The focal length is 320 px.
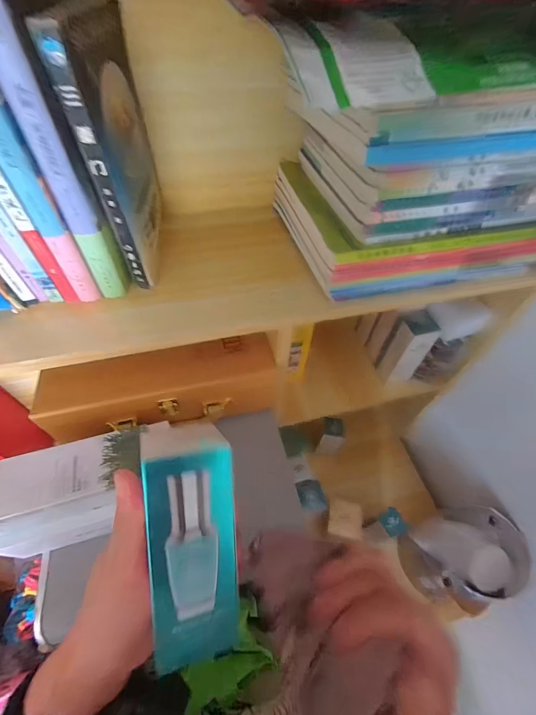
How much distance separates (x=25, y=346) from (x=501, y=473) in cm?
73.6

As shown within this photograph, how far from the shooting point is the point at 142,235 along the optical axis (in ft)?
1.047

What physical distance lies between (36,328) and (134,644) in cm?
29.4

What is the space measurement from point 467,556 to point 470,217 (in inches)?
22.41

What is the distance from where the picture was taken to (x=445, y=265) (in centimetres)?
34.4

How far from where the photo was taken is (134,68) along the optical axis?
0.321 m

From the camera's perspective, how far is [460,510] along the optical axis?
2.147 ft

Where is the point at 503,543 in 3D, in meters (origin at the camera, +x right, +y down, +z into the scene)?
(0.423, 0.335, 0.567)

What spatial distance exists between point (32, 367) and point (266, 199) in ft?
1.114

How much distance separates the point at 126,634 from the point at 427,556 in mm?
638

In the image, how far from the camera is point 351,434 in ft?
2.829

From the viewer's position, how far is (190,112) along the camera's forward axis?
1.184 feet

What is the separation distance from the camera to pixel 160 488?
0.162 m

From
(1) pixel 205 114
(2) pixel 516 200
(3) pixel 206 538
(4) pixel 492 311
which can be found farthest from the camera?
(4) pixel 492 311

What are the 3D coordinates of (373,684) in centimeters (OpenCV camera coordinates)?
(5.4, 16.9, 16.3)

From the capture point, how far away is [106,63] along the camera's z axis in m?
0.248

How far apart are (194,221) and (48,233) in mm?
189

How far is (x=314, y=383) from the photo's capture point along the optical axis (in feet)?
1.946

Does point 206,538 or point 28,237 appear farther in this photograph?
point 28,237

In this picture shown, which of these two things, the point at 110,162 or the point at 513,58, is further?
the point at 110,162

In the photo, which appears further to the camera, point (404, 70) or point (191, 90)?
point (191, 90)

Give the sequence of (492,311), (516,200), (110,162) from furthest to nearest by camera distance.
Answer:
(492,311), (516,200), (110,162)

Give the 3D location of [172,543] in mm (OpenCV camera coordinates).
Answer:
(-50, 98, 166)
